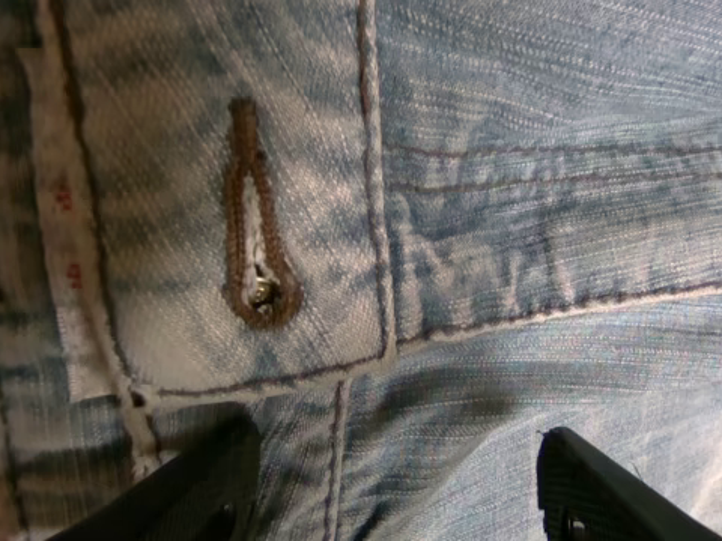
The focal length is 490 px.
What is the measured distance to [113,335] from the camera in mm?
82

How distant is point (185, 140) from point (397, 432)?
0.220 feet

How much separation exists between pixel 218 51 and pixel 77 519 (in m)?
0.086

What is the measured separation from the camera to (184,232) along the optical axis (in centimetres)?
8.1

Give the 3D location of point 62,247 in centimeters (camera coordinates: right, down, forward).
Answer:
(-4.5, -0.4, 7.8)

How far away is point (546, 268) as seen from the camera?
0.333 ft

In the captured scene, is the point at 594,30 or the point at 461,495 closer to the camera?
the point at 594,30

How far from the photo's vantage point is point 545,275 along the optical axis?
101mm

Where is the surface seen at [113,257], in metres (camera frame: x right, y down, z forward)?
(-0.038, -0.002, 0.080)

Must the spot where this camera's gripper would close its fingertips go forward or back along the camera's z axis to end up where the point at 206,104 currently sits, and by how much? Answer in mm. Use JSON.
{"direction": "back", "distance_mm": 20}

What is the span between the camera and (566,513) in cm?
7.9

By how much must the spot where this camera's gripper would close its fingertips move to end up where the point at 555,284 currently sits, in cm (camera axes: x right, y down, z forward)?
(3.5, -3.1, 0.7)

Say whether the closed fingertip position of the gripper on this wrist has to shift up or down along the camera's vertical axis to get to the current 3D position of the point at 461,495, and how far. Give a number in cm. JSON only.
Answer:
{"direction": "down", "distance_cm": 1.9}

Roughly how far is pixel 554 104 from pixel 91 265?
0.087m

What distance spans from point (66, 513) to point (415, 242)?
81mm

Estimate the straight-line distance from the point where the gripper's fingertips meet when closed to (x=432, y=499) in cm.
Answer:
2.5

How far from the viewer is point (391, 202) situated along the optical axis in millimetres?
88

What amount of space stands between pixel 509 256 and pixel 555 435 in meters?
0.036

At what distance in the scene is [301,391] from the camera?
0.300 ft

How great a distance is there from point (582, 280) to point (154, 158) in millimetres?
87

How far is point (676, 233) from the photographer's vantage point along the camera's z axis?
111mm

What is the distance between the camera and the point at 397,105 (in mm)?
84

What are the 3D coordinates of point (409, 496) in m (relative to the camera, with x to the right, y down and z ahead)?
(0.011, 0.050, 0.106)

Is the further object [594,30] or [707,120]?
[707,120]

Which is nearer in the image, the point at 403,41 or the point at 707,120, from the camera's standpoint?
the point at 403,41
